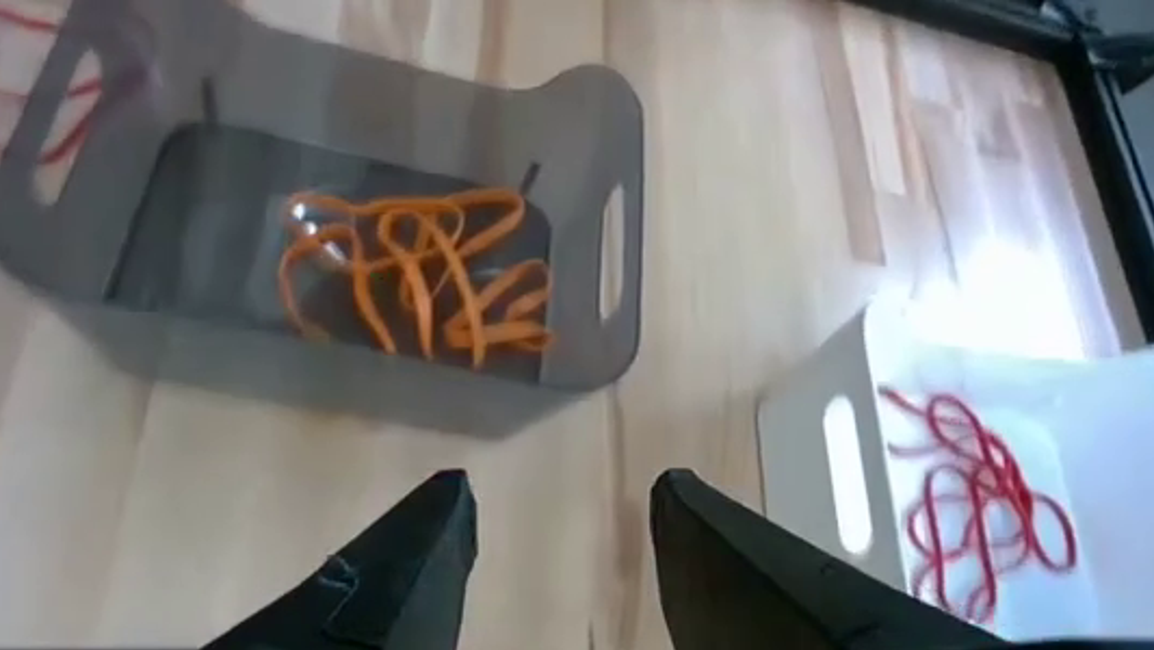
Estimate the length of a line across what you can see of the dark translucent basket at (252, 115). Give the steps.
True span ≈ 19.7 cm
Edge pixels: (2, 159), (640, 268)
Span in the image = √((640 − 2)² + (268 − 159)²) = 647 px
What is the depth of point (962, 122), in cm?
44.9
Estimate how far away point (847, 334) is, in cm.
27.0
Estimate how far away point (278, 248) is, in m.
0.295
